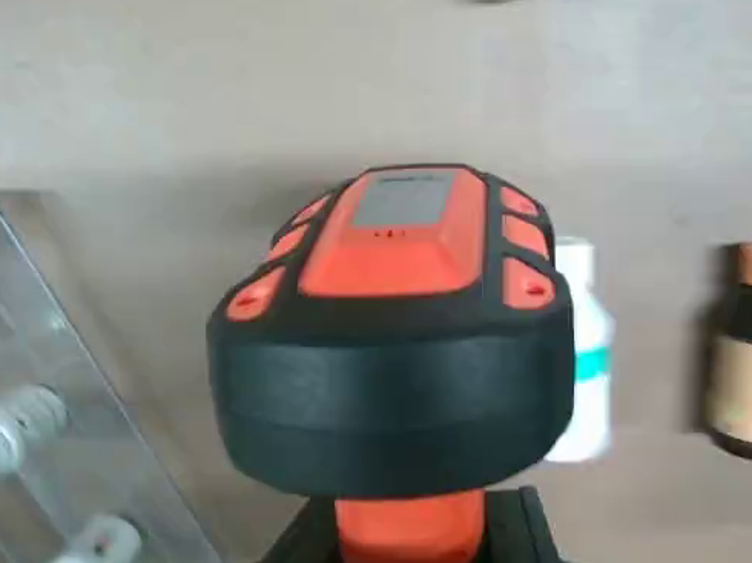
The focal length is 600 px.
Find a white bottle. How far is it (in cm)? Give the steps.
Position in the image: (585, 441)
Endpoints: (577, 460), (588, 241)
Span in pixels = √((588 − 577)² + (460 − 241)²) = 219 px
Actual span ≈ 10.5 cm
Distance = focal length × actual span ÷ span in pixels = 600 × 10.5 ÷ 219 = 28.8 cm
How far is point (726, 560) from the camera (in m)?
0.36
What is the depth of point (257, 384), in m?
0.08
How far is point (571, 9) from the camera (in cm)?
25.8
